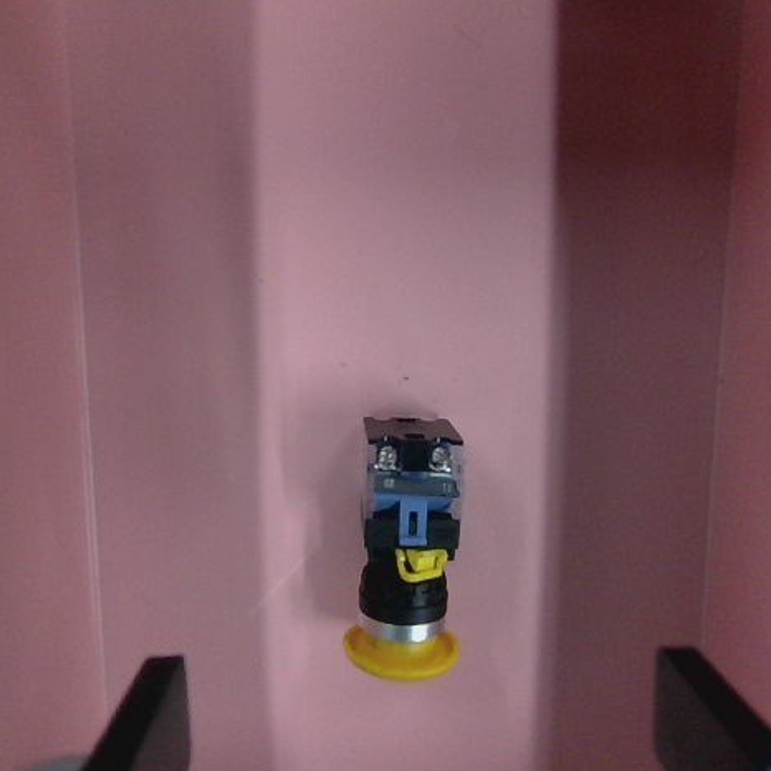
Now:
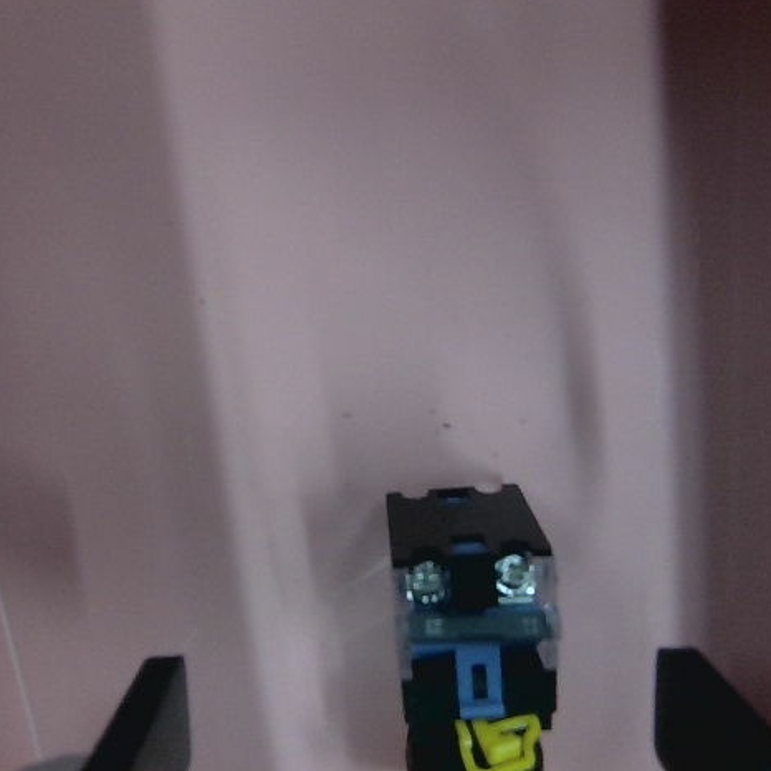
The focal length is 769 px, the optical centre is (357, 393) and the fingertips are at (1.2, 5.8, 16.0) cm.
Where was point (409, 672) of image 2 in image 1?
[370, 514]
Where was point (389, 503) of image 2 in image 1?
[365, 421]
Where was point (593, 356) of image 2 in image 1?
[501, 342]
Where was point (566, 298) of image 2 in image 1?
[487, 304]
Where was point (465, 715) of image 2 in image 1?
[402, 544]
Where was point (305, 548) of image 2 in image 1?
[306, 452]
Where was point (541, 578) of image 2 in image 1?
[455, 460]
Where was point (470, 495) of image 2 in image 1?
[417, 421]
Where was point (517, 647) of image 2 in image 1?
[437, 502]
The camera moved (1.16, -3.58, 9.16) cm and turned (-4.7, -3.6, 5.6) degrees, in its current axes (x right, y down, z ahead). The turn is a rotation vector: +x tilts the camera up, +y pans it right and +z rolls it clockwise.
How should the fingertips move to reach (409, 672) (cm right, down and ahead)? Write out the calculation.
Same point in image 1: (370, 514)
Lens distortion: small
With the camera's turn undone = (370, 514) rotated by (4.7, 3.6, -5.6) degrees = (427, 446)
Disparity in y = 446 - 672 = -226 px
Pixels from centre = 446 - 393 = 53 px
Depth = (focal length * move down - pixels from centre * move ahead) / disparity = (769 * (-3.58) - 53 * 9.16) / (-226) = (-2753.02 - 485.48) / (-226) = -3238.5 / (-226) = 14.3 cm
Right of the camera = (x - centre x) * depth / focal length = (409 - 357) * 14.3 / 769 = 1.0 cm
Down from the camera = (y - centre y) * depth / focal length = (672 - 393) * 14.3 / 769 = 5.2 cm
From the fingertips = (right, down, depth) - fingertips = (1.0, 5.2, 14.3) - (1.2, 5.8, 16.0) = (-0.2, -0.6, -1.7) cm
Would closing now pinch that exact spot? yes
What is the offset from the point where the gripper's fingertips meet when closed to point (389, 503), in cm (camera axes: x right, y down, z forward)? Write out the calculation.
Same point in image 1: (365, 421)
Lens distortion: small
With the camera's turn undone = (365, 421) rotated by (4.7, 3.6, -5.6) degrees = (413, 355)
Disparity in y = 355 - 503 = -148 px
Pixels from centre = 355 - 393 = -38 px
Depth = (focal length * move down - pixels from centre * move ahead) / disparity = (769 * (-3.58) - (-38) * 9.16) / (-148) = (-2753.02 - (-348.08)) / (-148) = -2404.94 / (-148) = 16.2 cm
Right of the camera = (x - centre x) * depth / focal length = (389 - 357) * 16.2 / 769 = 0.7 cm
Down from the camera = (y - centre y) * depth / focal length = (503 - 393) * 16.2 / 769 = 2.3 cm
From the fingertips = (right, down, depth) - fingertips = (0.7, 2.3, 16.2) - (1.2, 5.8, 16.0) = (-0.5, -3.5, 0.2) cm
Would closing now pinch that exact spot? no
